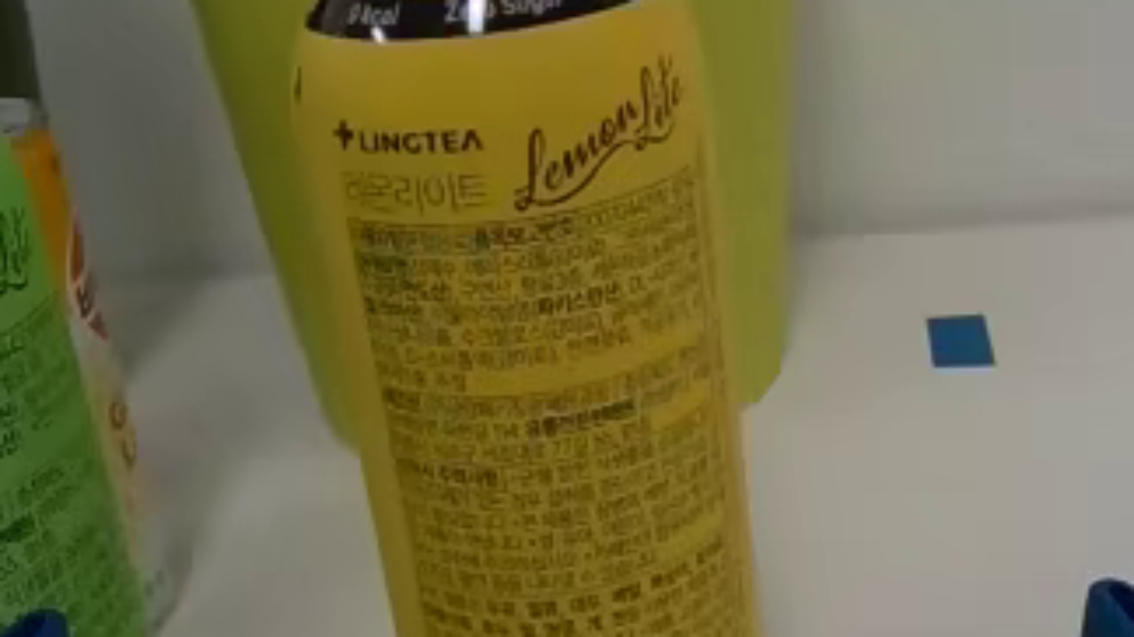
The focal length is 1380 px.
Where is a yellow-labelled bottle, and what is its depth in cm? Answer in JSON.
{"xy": [505, 145], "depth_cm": 18.2}
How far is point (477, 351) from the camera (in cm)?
19.3
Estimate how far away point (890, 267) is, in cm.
51.3
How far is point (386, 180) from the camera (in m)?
0.187
